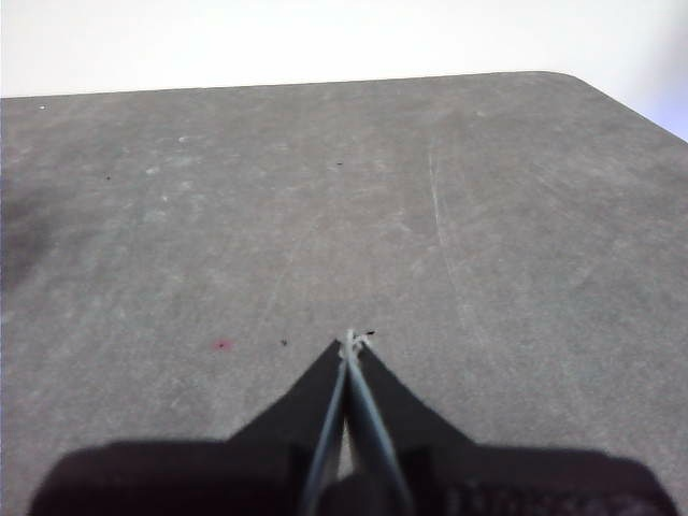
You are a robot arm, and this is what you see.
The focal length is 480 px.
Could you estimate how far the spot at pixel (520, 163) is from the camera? About 48.4 cm.
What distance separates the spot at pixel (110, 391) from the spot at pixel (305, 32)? About 56.6 cm.
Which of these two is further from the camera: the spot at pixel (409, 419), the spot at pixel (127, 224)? The spot at pixel (127, 224).
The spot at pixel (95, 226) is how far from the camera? About 40.0 cm.
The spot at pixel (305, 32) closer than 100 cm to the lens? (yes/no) Yes.
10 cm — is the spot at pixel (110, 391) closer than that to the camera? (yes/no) No.
